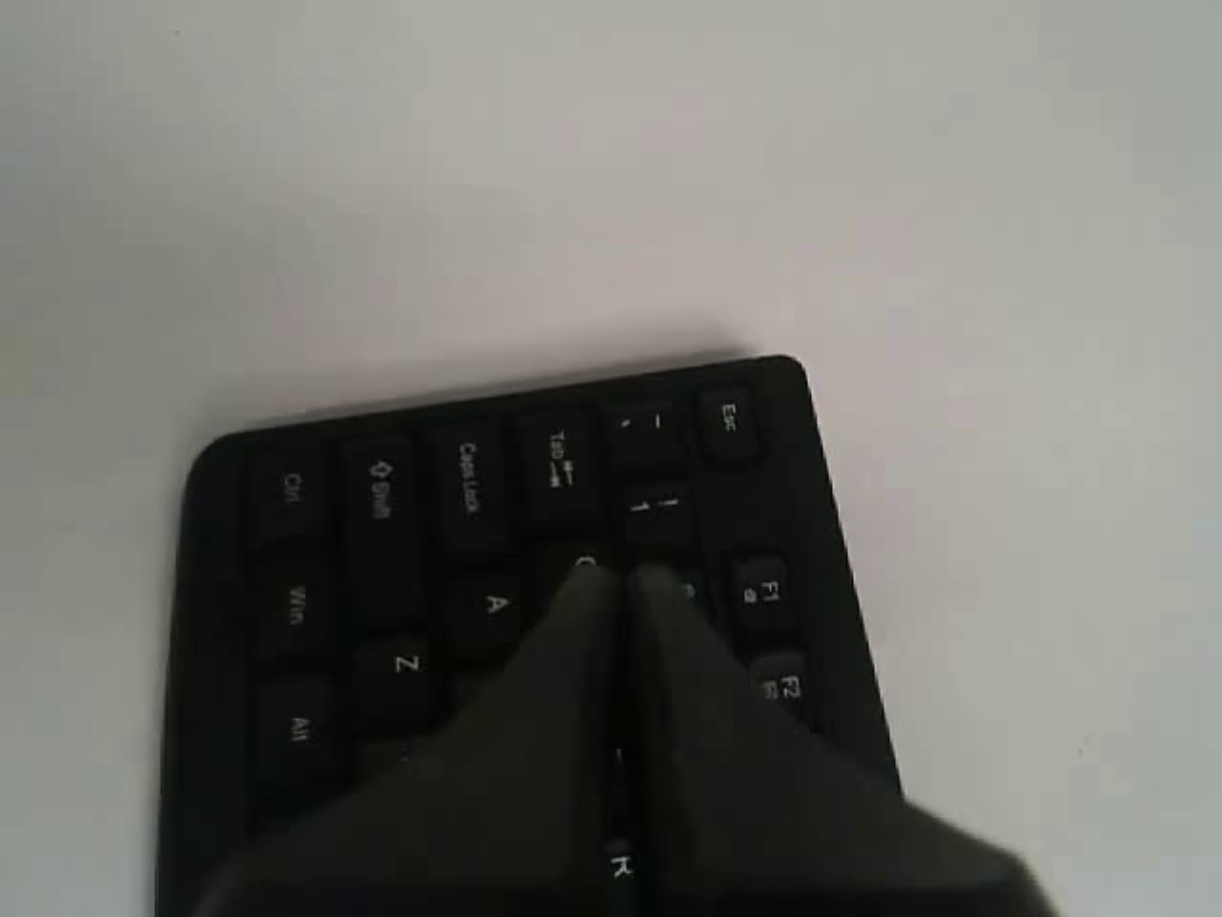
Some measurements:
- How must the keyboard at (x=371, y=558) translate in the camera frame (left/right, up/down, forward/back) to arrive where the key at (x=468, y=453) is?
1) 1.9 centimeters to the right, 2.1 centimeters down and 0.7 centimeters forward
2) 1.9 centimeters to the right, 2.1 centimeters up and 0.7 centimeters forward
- 2)
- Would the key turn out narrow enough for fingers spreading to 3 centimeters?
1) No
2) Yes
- 2)
